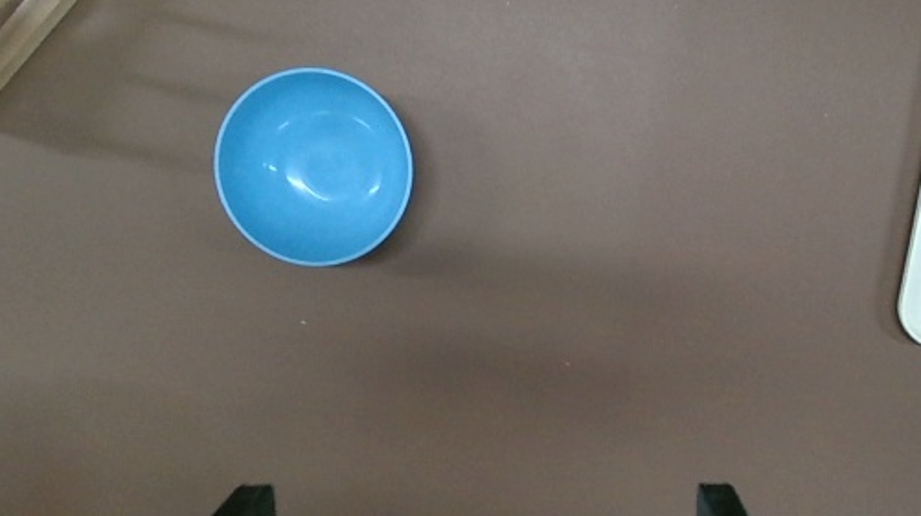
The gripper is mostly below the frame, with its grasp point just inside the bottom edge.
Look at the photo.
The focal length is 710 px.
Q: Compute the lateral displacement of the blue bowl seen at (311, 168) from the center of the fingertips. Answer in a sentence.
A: The left/right displacement of the blue bowl relative to the tool tip is 15.4 centimeters left.
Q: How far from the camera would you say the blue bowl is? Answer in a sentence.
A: From the lens, the blue bowl is about 52.5 centimeters away.
